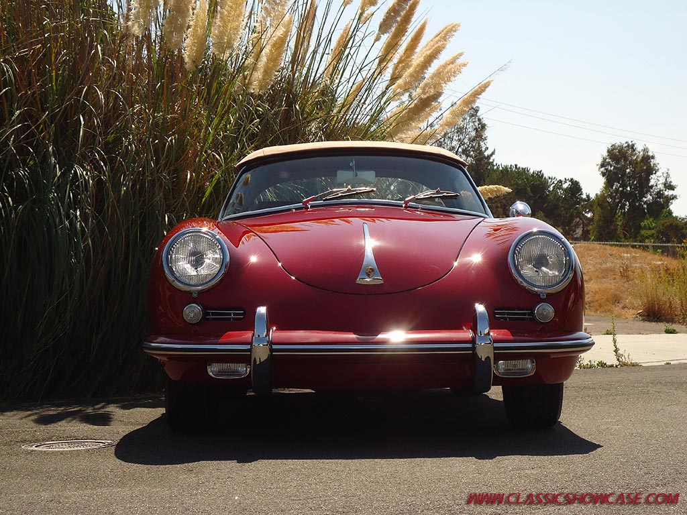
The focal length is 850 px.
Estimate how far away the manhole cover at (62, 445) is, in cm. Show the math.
Edges: (22, 448), (114, 442)
True size ≈ 37.2 cm
Size in pixels = √((114 - 22)² + (448 - 442)²) = 92 px
Distance from the camera = focal length × true size / size in pixels = 850 × 37.2 / 92 = 343.7 cm
